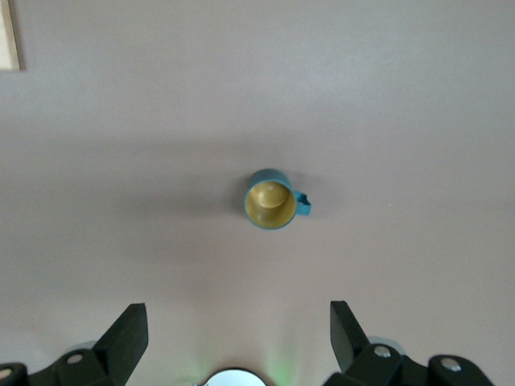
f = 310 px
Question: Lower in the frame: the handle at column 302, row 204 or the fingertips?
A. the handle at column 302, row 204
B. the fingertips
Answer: B.

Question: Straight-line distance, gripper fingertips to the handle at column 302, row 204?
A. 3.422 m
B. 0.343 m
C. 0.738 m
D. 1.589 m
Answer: B.

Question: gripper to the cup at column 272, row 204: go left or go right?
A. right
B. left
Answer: A.

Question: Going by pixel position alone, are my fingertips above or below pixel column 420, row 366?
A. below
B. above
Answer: B.

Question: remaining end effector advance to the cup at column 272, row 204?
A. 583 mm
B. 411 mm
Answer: B.

